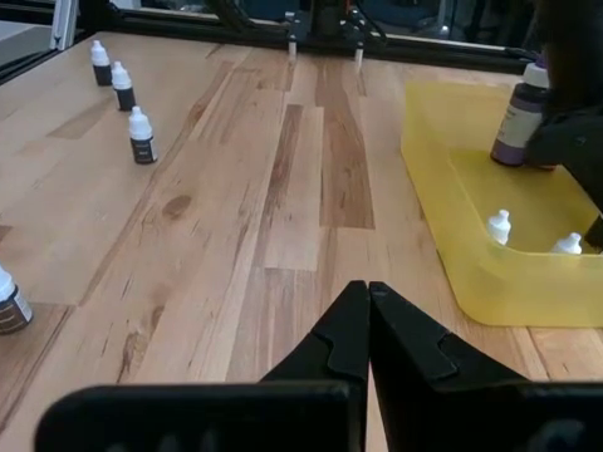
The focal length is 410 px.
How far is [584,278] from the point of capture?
0.22m

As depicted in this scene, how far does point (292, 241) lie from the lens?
0.986 feet

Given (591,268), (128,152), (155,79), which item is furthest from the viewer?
(155,79)

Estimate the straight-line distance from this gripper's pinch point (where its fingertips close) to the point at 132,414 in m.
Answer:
0.08

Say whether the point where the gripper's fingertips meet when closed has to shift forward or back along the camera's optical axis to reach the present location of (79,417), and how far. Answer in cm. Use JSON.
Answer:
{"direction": "back", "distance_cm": 7.3}

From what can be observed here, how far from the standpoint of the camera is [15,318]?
0.22 meters

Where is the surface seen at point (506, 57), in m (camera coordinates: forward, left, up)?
(0.683, -0.358, 0.294)

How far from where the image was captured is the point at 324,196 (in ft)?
1.15

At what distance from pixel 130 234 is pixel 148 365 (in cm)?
11.5

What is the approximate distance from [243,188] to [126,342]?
0.16 m

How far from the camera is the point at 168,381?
0.685 ft

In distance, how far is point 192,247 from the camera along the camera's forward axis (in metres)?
0.29

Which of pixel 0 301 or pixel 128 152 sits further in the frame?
pixel 128 152

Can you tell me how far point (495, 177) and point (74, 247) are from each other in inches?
14.61

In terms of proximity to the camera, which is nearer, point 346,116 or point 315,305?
point 315,305

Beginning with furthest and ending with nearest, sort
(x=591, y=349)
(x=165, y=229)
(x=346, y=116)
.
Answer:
(x=346, y=116) > (x=165, y=229) > (x=591, y=349)

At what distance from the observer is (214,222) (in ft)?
1.03

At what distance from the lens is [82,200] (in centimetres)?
32.5

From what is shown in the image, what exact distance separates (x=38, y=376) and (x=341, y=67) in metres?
0.57

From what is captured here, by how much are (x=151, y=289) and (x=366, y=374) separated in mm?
222

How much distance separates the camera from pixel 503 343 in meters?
0.23

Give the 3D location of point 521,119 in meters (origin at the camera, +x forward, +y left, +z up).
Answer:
(0.383, -0.216, 0.104)

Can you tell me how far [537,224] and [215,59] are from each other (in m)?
0.51

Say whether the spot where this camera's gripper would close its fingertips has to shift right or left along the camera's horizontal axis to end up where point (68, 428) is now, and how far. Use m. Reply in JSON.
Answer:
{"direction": "left", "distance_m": 0.037}

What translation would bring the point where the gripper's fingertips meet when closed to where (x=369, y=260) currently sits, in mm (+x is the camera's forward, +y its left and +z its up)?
(180, -33, -6)

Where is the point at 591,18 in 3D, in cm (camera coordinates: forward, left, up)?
(22.2, -16.6, 11.9)

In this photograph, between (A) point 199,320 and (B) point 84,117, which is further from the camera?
(B) point 84,117
